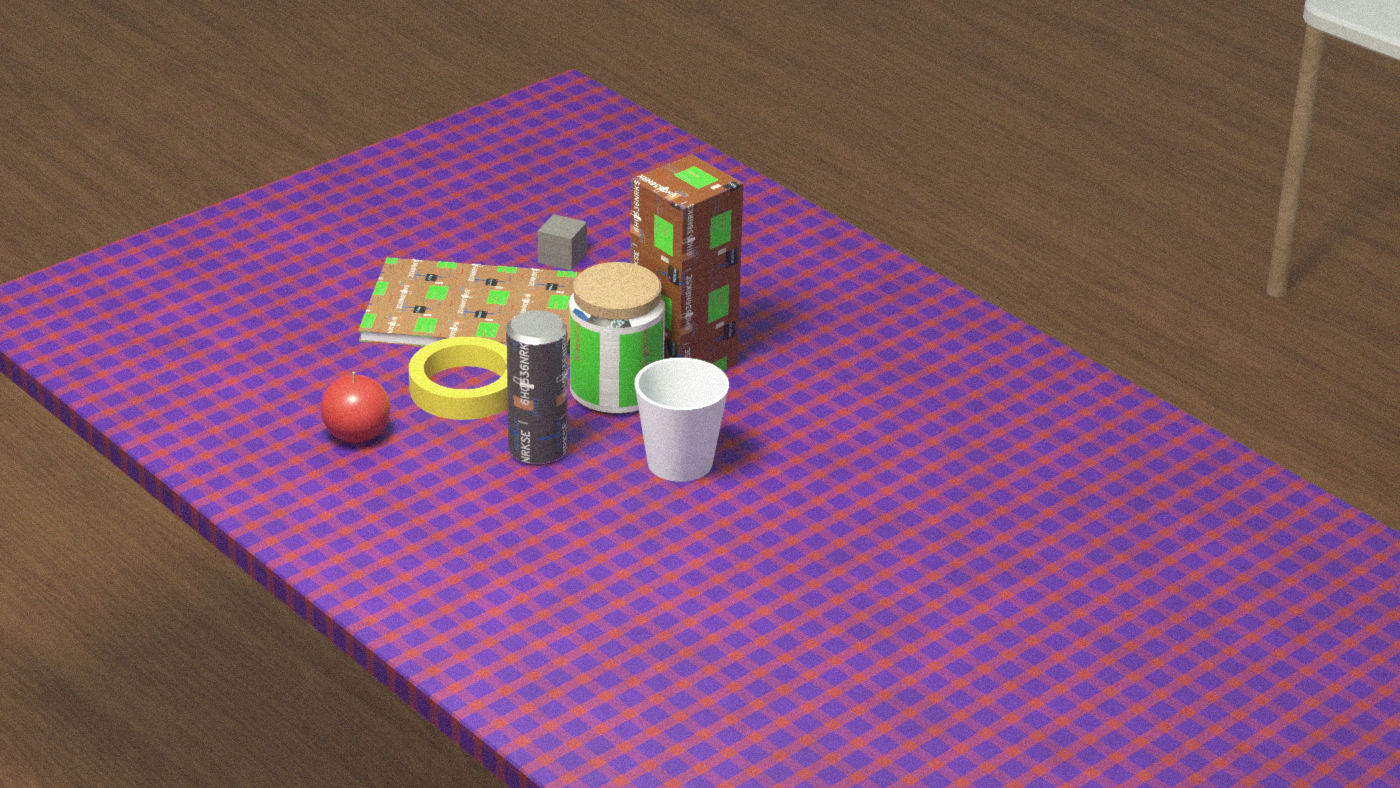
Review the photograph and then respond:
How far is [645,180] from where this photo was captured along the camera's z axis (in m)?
2.629

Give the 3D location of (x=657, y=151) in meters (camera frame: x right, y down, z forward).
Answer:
(-0.045, -0.255, 3.078)

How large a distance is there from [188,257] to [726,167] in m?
0.568

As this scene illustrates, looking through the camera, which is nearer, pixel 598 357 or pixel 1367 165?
pixel 598 357

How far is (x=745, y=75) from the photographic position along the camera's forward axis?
15.703ft

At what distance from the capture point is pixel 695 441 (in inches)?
100.38

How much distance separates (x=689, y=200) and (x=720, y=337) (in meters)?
0.160

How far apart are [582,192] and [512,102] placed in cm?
21.0

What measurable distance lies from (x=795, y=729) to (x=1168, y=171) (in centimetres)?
241.8

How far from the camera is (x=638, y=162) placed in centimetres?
305.7

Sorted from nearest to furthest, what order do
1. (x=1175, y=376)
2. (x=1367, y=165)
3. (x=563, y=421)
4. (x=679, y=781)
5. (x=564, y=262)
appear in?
(x=679, y=781) → (x=563, y=421) → (x=564, y=262) → (x=1175, y=376) → (x=1367, y=165)

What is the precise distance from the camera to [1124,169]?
455.0 cm

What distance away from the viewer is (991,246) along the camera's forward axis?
4345 millimetres

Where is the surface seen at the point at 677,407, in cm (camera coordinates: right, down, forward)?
(-2.0, 1.2, 260.7)

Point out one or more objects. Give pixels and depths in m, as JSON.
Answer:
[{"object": "book", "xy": [459, 300], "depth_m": 2.799}, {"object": "cube", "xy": [562, 242], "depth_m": 2.859}]

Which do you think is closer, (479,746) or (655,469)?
(479,746)

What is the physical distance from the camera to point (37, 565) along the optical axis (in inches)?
143.54

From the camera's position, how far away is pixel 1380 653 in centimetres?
239.6
